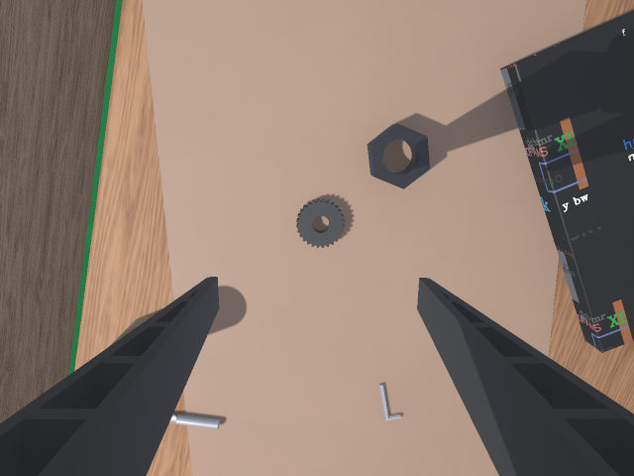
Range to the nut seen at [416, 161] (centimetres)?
29.6 centimetres
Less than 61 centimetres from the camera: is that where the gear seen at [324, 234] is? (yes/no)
yes
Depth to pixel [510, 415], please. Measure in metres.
0.095 metres
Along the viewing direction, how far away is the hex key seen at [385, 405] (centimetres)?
35.4 centimetres
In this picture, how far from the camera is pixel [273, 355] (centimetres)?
34.6 centimetres
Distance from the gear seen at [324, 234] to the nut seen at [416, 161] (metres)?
0.083 metres
